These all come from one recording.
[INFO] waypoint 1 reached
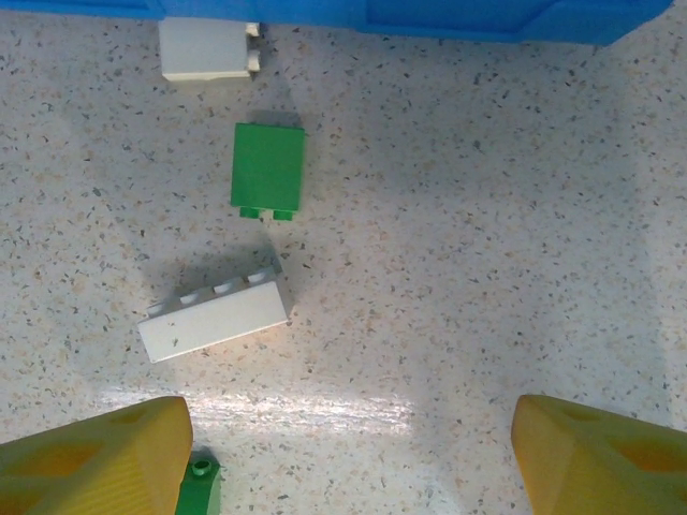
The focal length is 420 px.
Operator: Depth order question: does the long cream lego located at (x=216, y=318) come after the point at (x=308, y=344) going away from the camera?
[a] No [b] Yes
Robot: a
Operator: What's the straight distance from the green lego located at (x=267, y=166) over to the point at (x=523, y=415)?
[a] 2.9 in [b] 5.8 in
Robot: b
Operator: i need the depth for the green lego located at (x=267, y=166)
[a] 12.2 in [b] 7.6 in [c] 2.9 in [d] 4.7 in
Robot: b
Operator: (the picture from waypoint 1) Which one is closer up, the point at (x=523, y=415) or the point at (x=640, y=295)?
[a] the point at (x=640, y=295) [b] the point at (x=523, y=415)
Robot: b
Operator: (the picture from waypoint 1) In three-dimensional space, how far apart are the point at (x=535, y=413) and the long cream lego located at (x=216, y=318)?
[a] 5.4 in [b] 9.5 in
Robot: a
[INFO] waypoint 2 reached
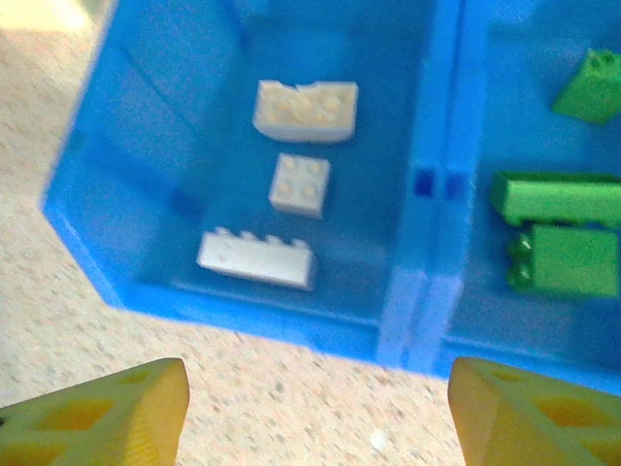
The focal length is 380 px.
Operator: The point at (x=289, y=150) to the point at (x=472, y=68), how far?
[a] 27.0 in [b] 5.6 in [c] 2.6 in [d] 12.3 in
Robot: b
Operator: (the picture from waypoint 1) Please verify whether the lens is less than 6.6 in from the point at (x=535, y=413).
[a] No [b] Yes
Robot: b
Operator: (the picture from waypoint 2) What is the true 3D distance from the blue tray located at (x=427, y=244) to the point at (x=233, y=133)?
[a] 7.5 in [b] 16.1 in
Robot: a
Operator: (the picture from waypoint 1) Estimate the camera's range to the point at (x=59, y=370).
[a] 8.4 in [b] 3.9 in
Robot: a
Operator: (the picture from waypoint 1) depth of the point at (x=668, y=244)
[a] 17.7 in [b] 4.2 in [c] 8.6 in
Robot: c
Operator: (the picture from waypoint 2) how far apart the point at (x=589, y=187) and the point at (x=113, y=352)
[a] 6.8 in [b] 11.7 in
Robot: b
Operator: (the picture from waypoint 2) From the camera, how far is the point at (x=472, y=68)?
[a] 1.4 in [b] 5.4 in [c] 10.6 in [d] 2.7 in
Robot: b
